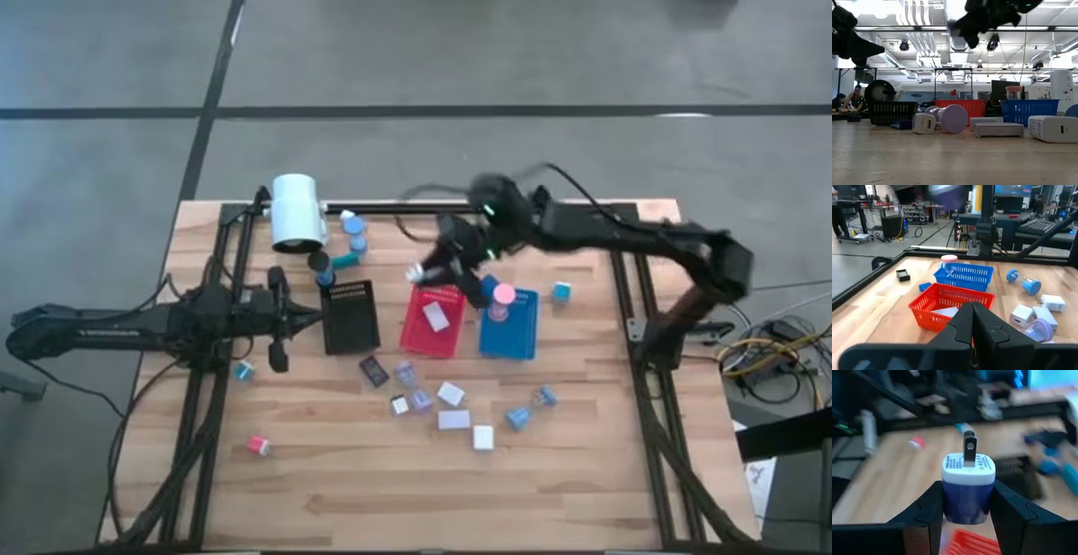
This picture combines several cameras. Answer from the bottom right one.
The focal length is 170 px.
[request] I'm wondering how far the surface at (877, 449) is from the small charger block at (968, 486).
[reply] 23.6 in
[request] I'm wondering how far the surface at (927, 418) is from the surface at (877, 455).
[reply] 8.6 in
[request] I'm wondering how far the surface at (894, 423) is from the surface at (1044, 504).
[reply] 23.1 in
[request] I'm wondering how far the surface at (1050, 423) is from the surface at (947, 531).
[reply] 16.2 in
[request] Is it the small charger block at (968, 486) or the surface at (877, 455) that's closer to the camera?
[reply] The small charger block at (968, 486)
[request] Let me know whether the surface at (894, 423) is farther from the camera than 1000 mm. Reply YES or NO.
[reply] NO
